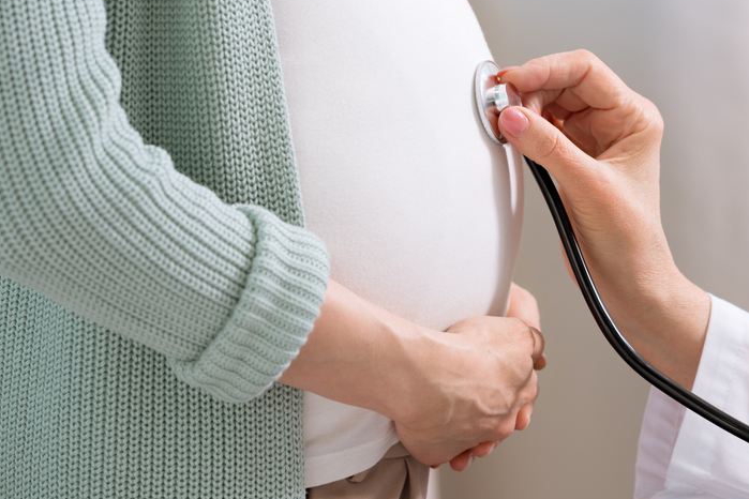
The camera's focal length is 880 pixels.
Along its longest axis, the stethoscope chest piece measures 4.5 cm.
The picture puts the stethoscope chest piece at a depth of 47.0 cm.
